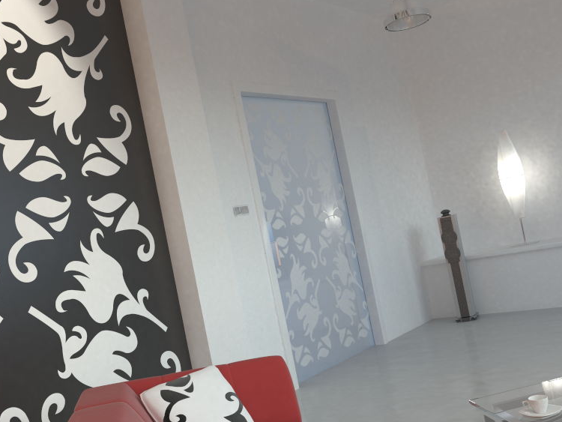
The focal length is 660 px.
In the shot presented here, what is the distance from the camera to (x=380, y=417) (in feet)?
13.6

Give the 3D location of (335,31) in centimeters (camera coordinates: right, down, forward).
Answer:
(56, -186, 689)

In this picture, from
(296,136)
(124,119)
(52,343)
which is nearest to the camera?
(52,343)

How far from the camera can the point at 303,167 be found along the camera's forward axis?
616 centimetres

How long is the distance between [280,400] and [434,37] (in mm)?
5890

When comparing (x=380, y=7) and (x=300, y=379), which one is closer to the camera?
(x=300, y=379)

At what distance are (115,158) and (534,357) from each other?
130 inches

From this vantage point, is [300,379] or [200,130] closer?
[200,130]

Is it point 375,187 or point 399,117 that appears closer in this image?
point 375,187

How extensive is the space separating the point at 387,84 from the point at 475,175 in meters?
1.46

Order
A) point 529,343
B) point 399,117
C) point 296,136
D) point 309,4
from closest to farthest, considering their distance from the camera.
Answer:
point 529,343, point 296,136, point 309,4, point 399,117

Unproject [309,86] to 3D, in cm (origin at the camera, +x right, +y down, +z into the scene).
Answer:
(27, -118, 633)

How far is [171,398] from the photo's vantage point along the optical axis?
9.00 ft

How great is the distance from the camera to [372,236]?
6.73 metres

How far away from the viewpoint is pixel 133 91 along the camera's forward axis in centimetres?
460

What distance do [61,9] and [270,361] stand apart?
265 cm

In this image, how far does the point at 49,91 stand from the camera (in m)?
4.07

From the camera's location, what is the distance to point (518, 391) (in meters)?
3.09

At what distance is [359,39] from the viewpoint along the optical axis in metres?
7.27

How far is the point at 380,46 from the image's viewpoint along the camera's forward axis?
763 centimetres

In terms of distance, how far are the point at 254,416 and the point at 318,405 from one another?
1.85 metres

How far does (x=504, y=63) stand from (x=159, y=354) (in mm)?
5114

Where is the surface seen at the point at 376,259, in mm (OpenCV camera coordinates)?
(969, 494, 6713)
